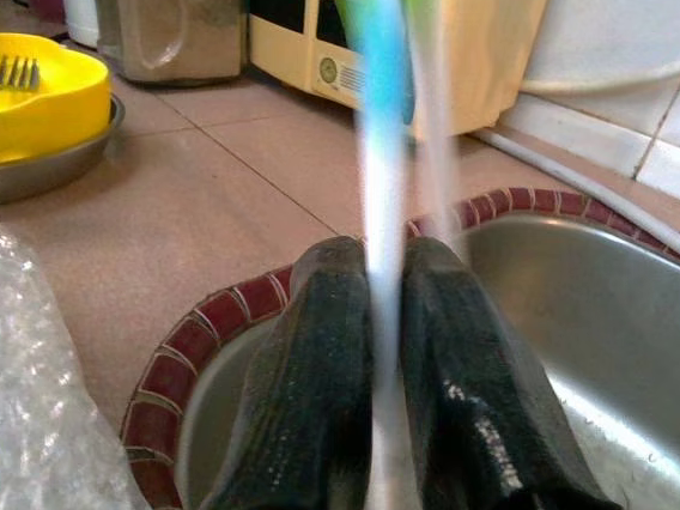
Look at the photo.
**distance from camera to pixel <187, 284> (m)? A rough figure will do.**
Around 0.21 m

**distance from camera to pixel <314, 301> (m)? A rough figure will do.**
Around 0.07 m

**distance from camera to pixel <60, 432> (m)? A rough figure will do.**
Around 0.10 m

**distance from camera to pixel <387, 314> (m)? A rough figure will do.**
Around 0.08 m

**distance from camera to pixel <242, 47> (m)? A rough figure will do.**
Around 0.43 m

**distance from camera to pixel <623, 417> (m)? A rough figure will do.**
Around 0.34 m

